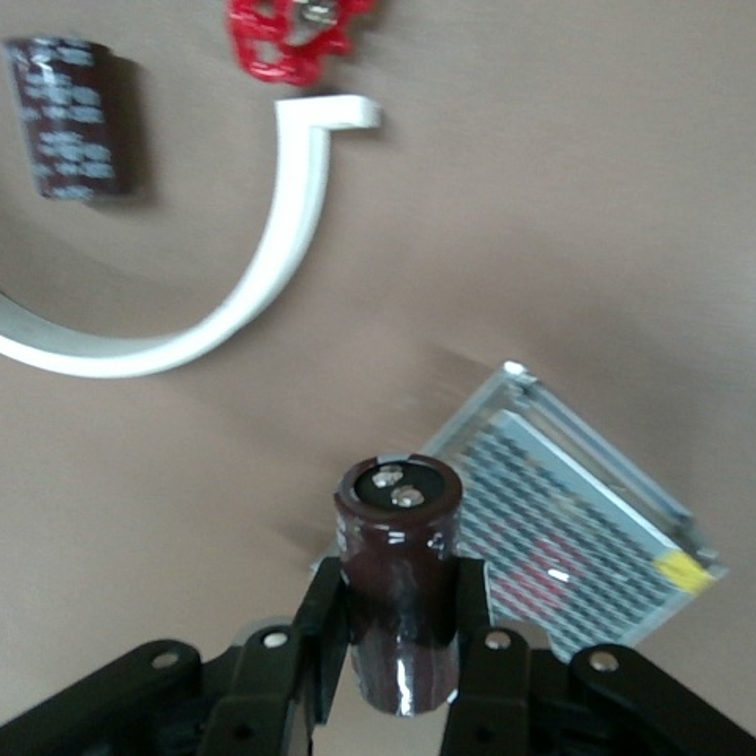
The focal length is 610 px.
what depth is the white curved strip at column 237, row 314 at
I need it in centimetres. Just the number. 21.0
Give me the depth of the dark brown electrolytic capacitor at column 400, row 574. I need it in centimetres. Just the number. 13.8
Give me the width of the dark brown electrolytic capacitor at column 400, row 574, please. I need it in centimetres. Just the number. 2.6
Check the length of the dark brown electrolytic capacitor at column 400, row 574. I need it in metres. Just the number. 0.066
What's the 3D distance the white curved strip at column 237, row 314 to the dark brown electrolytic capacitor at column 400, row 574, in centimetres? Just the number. 11.6
